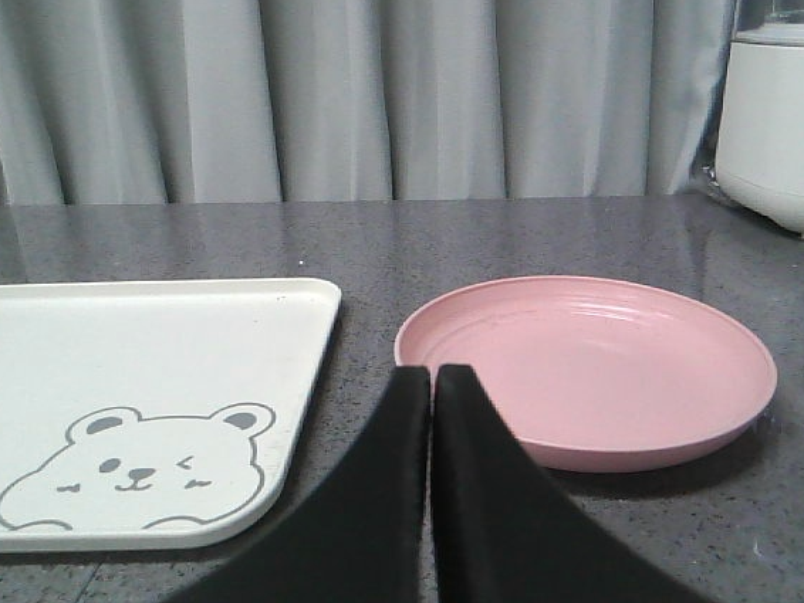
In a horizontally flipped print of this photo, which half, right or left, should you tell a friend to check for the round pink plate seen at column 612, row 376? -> Left.
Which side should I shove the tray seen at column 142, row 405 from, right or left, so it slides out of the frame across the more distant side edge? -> Left.
